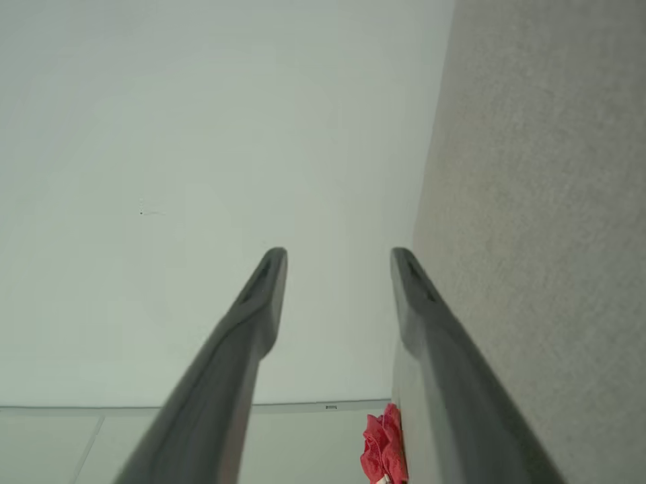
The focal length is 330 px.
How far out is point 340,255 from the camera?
75.0 cm

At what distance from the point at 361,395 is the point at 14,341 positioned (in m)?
1.08

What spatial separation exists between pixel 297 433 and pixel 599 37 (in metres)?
1.23

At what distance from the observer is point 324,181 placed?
63.5cm

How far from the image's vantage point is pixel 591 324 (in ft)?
0.48

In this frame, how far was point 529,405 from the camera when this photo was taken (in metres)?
0.20

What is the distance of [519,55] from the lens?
191mm

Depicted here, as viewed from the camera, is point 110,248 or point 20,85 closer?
point 20,85

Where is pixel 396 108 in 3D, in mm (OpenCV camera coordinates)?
(125, -227, 547)

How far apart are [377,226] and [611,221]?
1.856ft

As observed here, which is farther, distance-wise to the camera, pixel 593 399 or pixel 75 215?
pixel 75 215

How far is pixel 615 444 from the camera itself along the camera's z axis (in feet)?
0.45

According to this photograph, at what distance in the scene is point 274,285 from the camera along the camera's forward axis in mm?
97

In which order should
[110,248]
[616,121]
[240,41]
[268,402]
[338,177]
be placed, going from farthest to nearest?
[268,402] > [110,248] > [338,177] > [240,41] > [616,121]

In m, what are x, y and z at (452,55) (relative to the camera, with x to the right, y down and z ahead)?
(0.125, -0.181, 0.307)

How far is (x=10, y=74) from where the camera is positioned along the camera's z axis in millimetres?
511

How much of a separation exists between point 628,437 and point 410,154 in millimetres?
529
